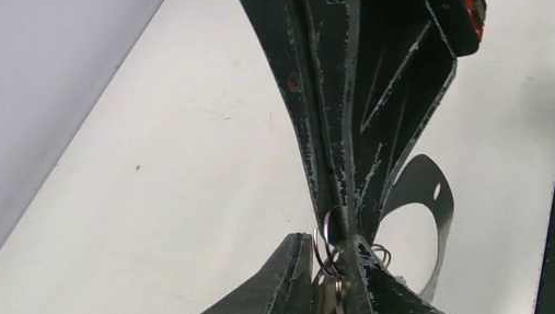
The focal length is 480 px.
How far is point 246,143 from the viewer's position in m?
0.617

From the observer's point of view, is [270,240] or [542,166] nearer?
[542,166]

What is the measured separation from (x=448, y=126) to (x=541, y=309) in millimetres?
211

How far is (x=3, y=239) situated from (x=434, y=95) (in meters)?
0.752

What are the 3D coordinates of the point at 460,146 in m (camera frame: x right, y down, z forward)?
(0.191, -0.012, 0.478)

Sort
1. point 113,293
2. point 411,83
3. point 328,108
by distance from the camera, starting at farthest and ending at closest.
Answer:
point 113,293, point 411,83, point 328,108

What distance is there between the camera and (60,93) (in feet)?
2.633

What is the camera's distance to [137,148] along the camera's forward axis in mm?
711

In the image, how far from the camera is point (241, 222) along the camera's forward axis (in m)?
0.553

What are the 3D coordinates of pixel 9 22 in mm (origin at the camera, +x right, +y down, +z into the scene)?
(-378, -190, 732)

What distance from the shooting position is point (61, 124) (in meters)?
0.810

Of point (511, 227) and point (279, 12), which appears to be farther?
point (511, 227)

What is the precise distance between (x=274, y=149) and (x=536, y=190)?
30.3cm

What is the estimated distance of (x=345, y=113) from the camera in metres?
0.145

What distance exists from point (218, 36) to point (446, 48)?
0.641 metres

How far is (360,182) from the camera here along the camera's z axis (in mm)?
157

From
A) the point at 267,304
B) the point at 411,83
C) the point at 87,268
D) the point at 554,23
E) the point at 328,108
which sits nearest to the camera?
the point at 267,304

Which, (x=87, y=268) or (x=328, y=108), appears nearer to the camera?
(x=328, y=108)

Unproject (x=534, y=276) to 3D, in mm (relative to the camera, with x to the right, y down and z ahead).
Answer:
(220, 102, 378)

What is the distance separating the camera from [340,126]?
0.145 meters

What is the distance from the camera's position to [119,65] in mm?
885

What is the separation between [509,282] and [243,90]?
43.1 cm

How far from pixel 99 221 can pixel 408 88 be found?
1.899 feet
